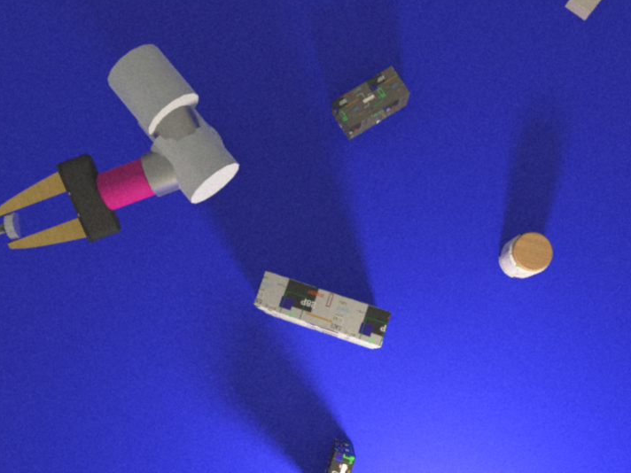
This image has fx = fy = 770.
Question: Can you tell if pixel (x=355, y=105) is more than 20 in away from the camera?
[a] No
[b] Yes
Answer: b

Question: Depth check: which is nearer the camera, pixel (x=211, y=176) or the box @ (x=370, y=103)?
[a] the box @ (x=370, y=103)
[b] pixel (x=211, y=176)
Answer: b

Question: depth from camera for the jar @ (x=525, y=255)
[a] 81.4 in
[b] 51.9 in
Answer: b

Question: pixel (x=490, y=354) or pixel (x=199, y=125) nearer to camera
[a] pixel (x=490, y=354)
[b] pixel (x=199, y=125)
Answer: b

